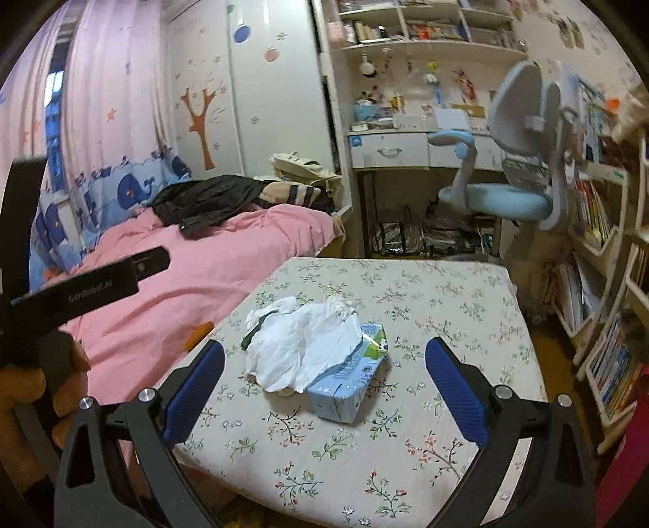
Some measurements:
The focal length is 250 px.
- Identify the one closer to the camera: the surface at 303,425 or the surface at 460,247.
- the surface at 303,425
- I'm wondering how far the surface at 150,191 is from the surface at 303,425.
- 1.63 m
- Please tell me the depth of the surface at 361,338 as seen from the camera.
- 0.29 m
